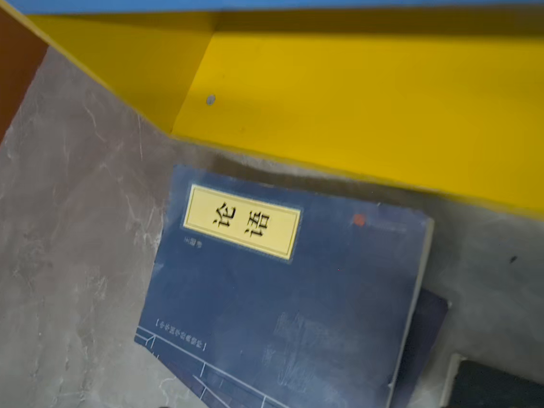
Q: Answer false or true: the navy book at (281, 297) would be the shorter one if set beside the yellow label at (259, 226).
A: False
Q: False or true: the navy book at (281, 297) is not larger than the yellow label at (259, 226) in real life?
A: False
